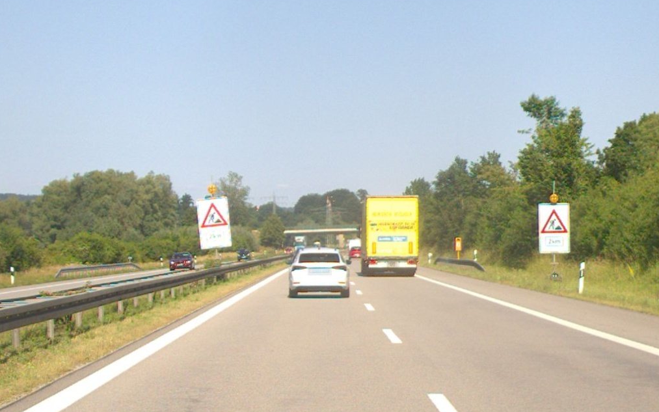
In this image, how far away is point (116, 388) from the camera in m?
22.8

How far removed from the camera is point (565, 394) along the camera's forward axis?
22.1 metres

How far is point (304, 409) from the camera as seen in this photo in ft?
65.1

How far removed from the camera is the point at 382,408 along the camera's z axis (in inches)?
789

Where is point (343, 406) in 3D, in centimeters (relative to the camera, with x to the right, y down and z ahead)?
(12, 183, 2048)

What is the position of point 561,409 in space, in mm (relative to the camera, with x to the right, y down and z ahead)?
(2127, 1847, 20396)

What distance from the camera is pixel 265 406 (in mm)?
20504

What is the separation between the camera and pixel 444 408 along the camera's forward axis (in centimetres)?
2001

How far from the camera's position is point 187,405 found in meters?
20.5

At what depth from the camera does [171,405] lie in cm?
2052

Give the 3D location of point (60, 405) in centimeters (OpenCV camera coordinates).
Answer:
(-246, 181, 2038)

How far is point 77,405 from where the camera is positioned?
2044 centimetres
